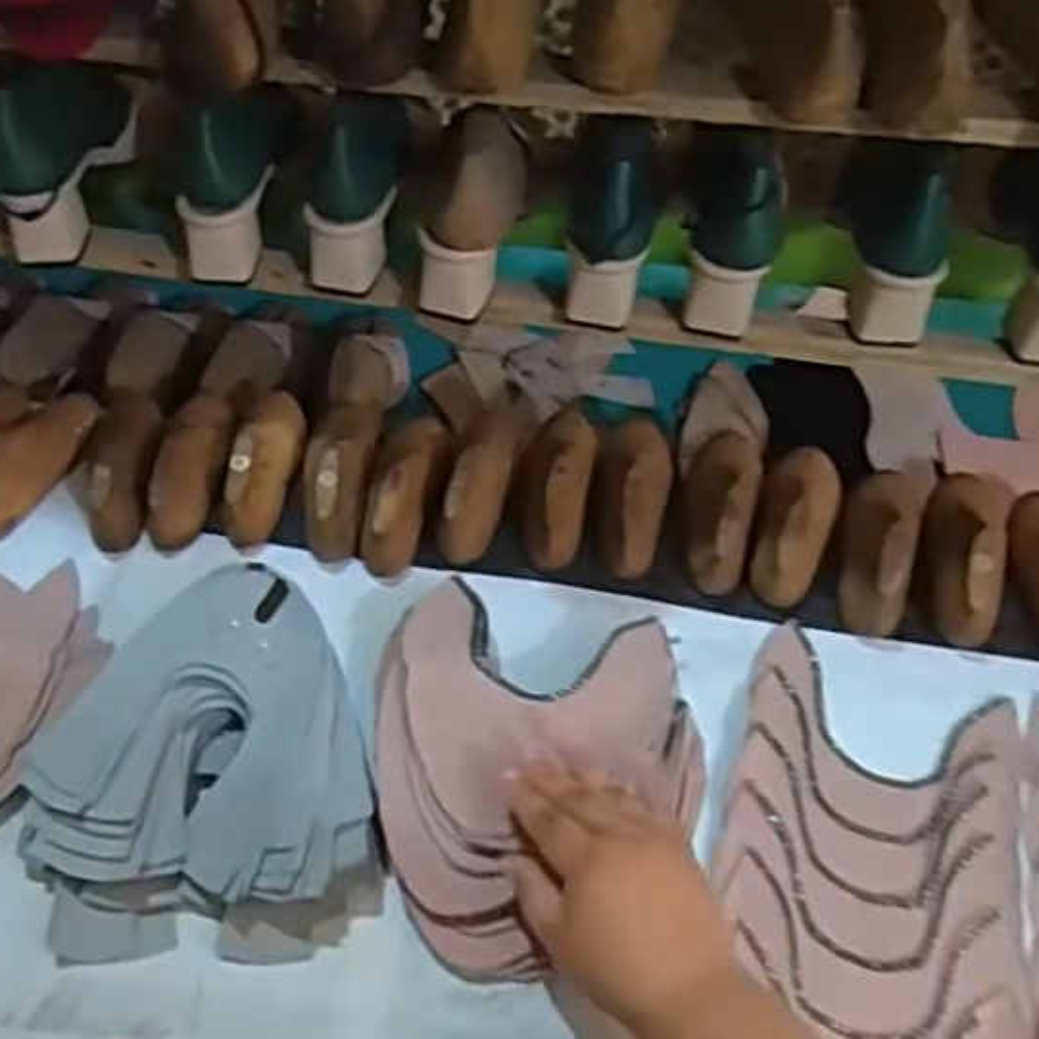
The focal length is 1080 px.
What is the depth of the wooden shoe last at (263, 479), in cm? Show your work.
Opposite edges: (287, 392), (235, 546)
True size ≈ 12.2 cm
Apparent size = √((287 - 235)² + (546 - 392)²) = 163 px
Distance from the camera = focal length · true size / apparent size = 1080 · 12.2 / 163 = 80.8 cm
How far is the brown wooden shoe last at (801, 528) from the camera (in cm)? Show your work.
Opposite edges: (810, 447), (781, 609)
True size ≈ 11.6 cm
Apparent size = √((810 - 781)² + (609 - 447)²) = 165 px
Distance from the camera = focal length · true size / apparent size = 1080 · 11.6 / 165 = 75.9 cm
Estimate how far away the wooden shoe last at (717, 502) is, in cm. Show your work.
Opposite edges: (733, 430), (699, 592)
True size ≈ 11.8 cm
Apparent size = √((733 - 699)² + (592 - 430)²) = 166 px
Distance from the camera = focal length · true size / apparent size = 1080 · 11.8 / 166 = 76.8 cm
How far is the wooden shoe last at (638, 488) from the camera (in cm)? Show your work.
Opposite edges: (640, 416), (624, 580)
True size ≈ 11.9 cm
Apparent size = √((640 - 624)² + (580 - 416)²) = 165 px
Distance from the camera = focal length · true size / apparent size = 1080 · 11.9 / 165 = 77.9 cm
